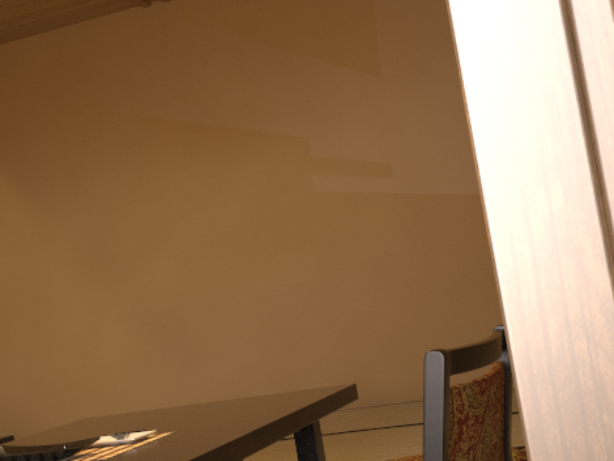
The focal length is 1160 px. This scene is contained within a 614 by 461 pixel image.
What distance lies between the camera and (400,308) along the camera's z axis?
633cm

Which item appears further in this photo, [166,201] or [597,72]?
[166,201]

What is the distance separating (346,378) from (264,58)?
72.9 inches

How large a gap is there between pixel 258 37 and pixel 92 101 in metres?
1.10

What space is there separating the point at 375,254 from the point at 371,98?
848 mm

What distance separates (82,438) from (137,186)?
3.63 metres

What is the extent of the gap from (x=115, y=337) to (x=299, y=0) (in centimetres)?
224

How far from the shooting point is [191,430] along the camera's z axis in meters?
3.04

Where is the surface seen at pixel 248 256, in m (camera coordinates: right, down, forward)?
(-0.33, 0.15, 6.59)

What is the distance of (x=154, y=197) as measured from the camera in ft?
22.2

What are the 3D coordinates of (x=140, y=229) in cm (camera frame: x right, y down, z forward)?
(-98, -1, 679)

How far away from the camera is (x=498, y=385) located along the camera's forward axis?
207 cm

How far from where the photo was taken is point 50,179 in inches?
274

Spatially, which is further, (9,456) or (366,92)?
(366,92)

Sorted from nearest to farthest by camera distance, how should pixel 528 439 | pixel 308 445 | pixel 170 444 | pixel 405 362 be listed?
pixel 528 439 < pixel 170 444 < pixel 308 445 < pixel 405 362

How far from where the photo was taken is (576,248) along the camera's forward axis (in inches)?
10.1

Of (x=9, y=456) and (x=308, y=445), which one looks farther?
(x=308, y=445)

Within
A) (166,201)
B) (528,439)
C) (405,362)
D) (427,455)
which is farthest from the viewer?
(166,201)

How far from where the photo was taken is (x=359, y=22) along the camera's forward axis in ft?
21.0

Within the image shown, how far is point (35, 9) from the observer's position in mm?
6473

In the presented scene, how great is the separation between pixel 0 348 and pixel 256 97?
225 centimetres

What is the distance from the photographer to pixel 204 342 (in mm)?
6669

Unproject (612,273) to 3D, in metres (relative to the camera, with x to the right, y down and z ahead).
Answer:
(0.07, 0.01, 0.26)
